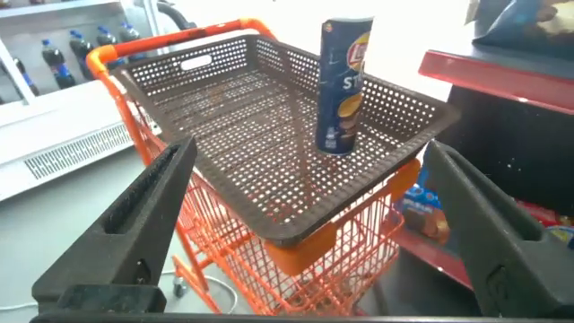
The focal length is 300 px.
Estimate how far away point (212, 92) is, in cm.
64.0
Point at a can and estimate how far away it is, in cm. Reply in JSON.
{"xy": [345, 32], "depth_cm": 34.3}
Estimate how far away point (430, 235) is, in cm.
68.7
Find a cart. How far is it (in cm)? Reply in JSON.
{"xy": [303, 256], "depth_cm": 35.0}
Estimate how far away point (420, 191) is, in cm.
68.6
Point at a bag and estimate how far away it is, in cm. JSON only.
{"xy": [533, 26], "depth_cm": 43.2}
